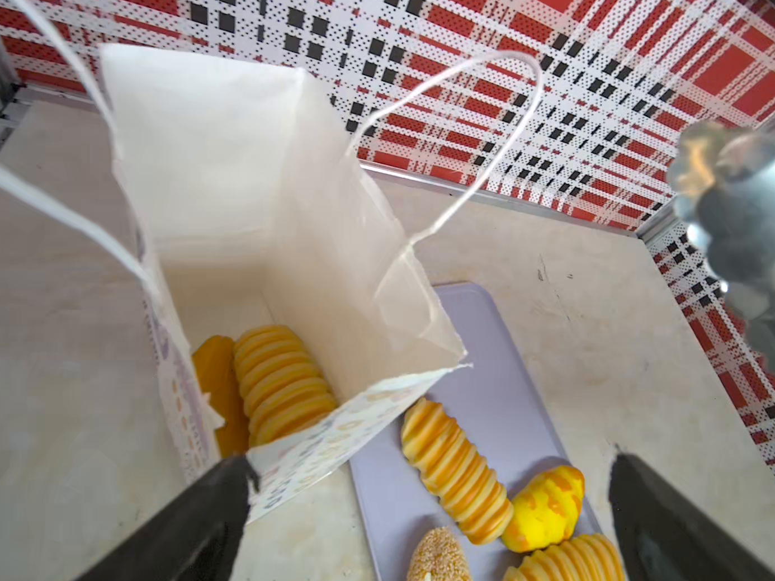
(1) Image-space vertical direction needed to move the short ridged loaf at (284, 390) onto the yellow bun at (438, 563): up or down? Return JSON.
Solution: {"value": "down"}
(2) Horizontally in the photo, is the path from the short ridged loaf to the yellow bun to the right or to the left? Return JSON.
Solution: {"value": "right"}
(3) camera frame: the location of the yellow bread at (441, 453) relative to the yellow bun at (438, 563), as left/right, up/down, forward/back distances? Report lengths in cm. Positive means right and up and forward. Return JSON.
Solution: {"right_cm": 0.5, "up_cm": 6.2, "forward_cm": 5.8}
